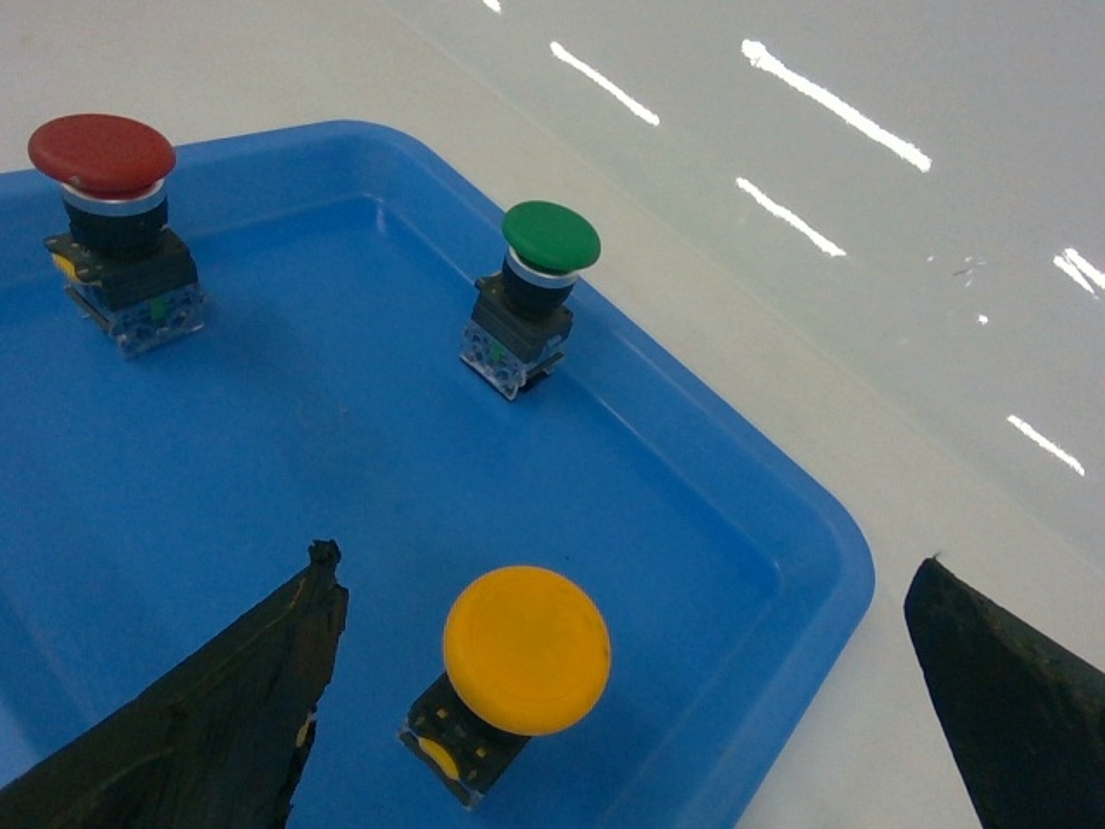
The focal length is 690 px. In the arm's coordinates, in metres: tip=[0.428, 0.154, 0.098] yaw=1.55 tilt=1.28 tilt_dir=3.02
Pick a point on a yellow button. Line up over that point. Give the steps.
Yellow button: at (527, 639)
Spot straight below the gripper: (521, 712)
Offset right in the picture ≈ 0.001 m
Offset up in the picture ≈ 0.016 m
Picture right, in the arm's axes = (cos(yaw), sin(yaw)) = (cos(1.55), sin(1.55)) = (0.021, 1.000)
Picture up, in the arm's axes = (-sin(yaw), cos(yaw)) = (-1.000, 0.021)
Move = offset right × picture right + offset up × picture up = 0.001 × (0.021, 1.000) + 0.016 × (-1.000, 0.021) = (-0.016, 0.001) m
Goal = tip + move = (0.428, 0.154) + (-0.016, 0.001) = (0.412, 0.155) m
Distance to move = √((-0.016)² + 0.001²) = 0.016 m
Lined up already (within 0.02 m)? 0.016 < 0.02, so yes
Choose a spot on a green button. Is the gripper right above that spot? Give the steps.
Green button: at (549, 237)
Spot straight below the gripper: (521, 712)
Offset right in the picture ≈ -0.001 m
Offset up in the picture ≈ 0.171 m
Picture right, in the arm's axes = (cos(yaw), sin(yaw)) = (cos(1.55), sin(1.55)) = (0.021, 1.000)
Picture up, in the arm's axes = (-sin(yaw), cos(yaw)) = (-1.000, 0.021)
Move = offset right × picture right + offset up × picture up = -0.001 × (0.021, 1.000) + 0.171 × (-1.000, 0.021) = (-0.171, 0.003) m
Goal = tip + move = (0.428, 0.154) + (-0.171, 0.003) = (0.257, 0.157) m
Distance to move = √((-0.171)² + 0.003²) = 0.171 m
Lined up (within 0.02 m)? 0.171 ≥ 0.02, so no
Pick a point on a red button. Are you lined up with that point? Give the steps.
Red button: at (109, 156)
Spot straight below the gripper: (521, 712)
Offset right in the picture ≈ -0.140 m
Offset up in the picture ≈ 0.148 m
Picture right, in the arm's axes = (cos(yaw), sin(yaw)) = (cos(1.55), sin(1.55)) = (0.021, 1.000)
Picture up, in the arm's axes = (-sin(yaw), cos(yaw)) = (-1.000, 0.021)
Move = offset right × picture right + offset up × picture up = -0.140 × (0.021, 1.000) + 0.148 × (-1.000, 0.021) = (-0.151, -0.137) m
Goal = tip + move = (0.428, 0.154) + (-0.151, -0.137) = (0.277, 0.017) m
Distance to move = √((-0.151)² + (-0.137)²) = 0.204 m
Lined up (within 0.02 m)? 0.204 ≥ 0.02, so no
